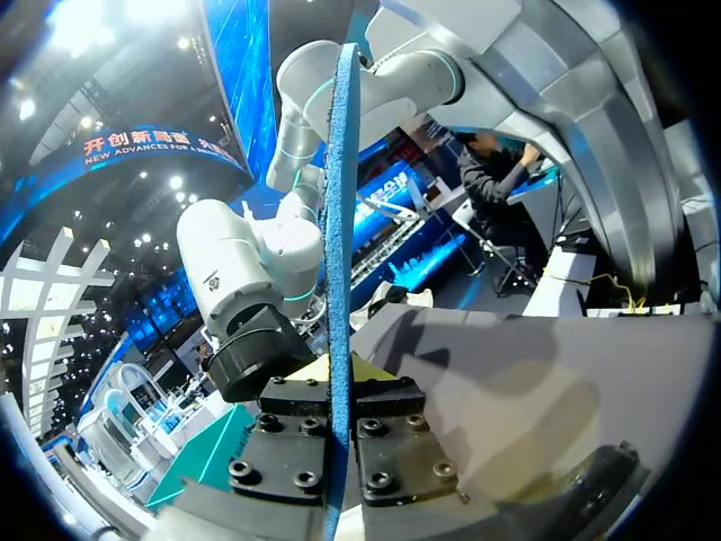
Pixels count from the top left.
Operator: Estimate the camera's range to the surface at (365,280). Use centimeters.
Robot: approximately 234.7 cm
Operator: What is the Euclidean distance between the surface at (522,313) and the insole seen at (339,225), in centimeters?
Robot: approximately 166.0 cm
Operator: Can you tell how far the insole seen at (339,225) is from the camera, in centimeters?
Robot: approximately 7.0 cm
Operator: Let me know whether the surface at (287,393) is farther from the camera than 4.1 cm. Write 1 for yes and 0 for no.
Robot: 1
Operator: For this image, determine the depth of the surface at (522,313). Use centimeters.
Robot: approximately 125.9 cm
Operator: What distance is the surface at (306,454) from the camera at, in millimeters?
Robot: approximately 53 mm
